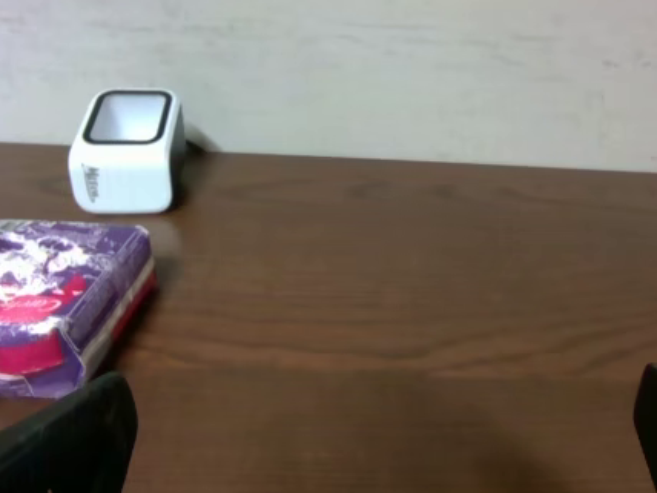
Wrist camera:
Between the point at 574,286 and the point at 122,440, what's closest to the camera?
The point at 122,440 sits closer.
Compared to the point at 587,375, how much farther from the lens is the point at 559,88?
Looks like 0.229 metres.
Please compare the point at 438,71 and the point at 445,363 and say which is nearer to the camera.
Should be the point at 445,363.
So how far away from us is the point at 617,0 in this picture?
It's about 0.492 metres away.
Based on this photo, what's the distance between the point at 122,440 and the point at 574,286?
Around 0.390 metres, point to point.
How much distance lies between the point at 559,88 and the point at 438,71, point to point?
Looks like 0.143 metres.
